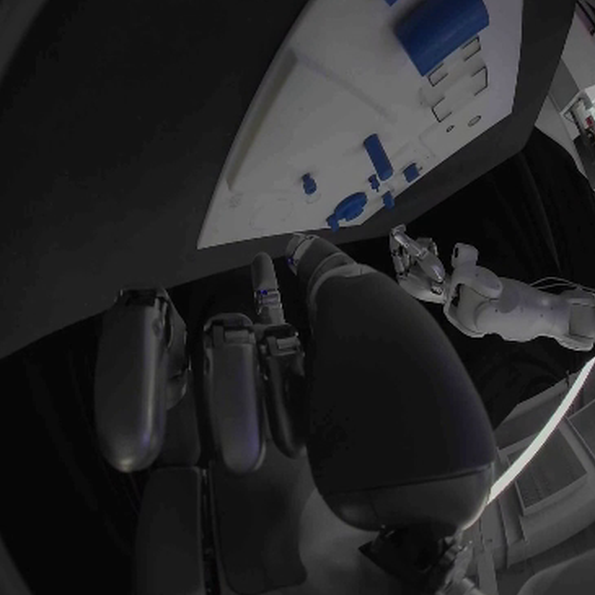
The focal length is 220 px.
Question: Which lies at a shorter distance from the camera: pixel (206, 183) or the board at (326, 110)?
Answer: The board at (326, 110)

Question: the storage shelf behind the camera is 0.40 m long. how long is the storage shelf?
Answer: 0.40 m

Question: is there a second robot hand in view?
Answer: yes, there is

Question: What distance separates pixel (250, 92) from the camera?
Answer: 0.123 m

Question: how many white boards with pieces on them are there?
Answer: there's just one.

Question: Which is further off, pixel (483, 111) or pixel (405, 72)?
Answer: Pixel (483, 111)

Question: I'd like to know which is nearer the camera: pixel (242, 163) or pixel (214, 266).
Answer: Pixel (242, 163)

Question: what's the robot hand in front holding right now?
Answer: it doesn't look like it's holding anything.

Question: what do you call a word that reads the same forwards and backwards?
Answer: it's called a palindrome.

